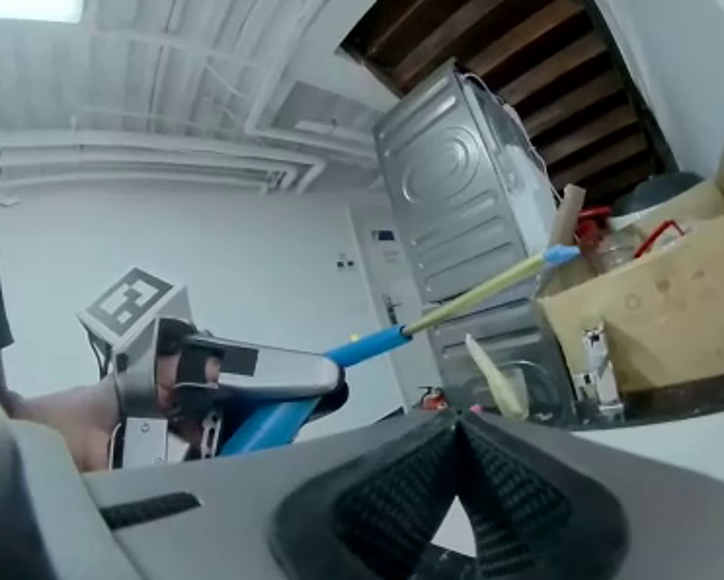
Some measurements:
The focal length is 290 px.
### Work out how far the spot at pixel (303, 286) is from the camera's viewpoint.
A) 2.50 m B) 3.83 m
A

### Find how much deeper the spot at pixel (383, 274) is than the spot at pixel (440, 260) in this image.
A) 1.98 m B) 0.99 m C) 0.49 m D) 0.25 m
A

### What is the distance between the camera and the spot at pixel (354, 262)?
A) 1.63 m B) 0.93 m C) 4.97 m D) 2.84 m
D

